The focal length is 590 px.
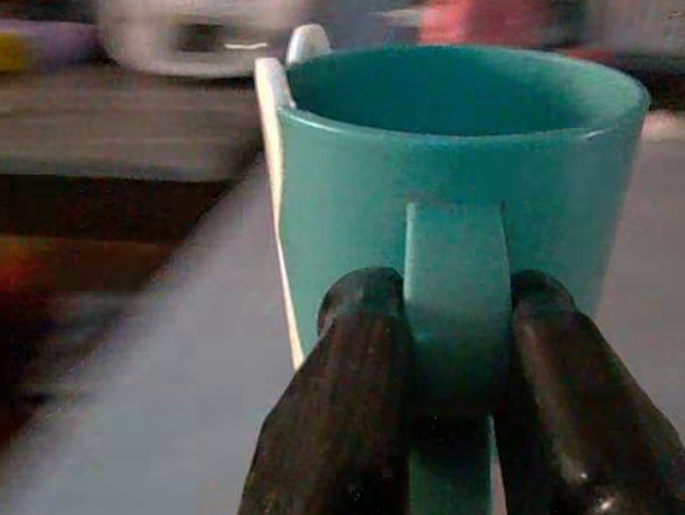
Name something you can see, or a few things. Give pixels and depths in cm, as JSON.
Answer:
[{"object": "teal cup", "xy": [458, 197], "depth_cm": 9.3}]

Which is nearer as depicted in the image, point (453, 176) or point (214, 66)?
point (453, 176)

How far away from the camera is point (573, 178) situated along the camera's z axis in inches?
3.87

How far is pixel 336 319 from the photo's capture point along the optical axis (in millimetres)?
76

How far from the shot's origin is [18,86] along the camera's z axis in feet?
2.767

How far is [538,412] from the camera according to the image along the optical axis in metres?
0.063

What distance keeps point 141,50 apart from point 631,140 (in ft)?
3.011

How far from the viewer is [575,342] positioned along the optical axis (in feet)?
0.223

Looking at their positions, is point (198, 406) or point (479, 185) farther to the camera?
point (198, 406)

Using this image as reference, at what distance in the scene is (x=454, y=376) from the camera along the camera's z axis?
0.077 m

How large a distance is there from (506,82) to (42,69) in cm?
99.6

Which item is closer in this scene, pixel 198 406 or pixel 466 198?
pixel 466 198

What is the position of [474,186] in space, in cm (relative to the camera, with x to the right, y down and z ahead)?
(2.1, -1.1, 9.2)

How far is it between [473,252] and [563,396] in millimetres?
26

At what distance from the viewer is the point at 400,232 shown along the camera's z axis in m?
0.099

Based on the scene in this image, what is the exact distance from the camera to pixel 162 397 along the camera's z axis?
0.832 feet

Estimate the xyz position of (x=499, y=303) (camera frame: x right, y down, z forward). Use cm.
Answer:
(2.1, 0.6, 7.7)
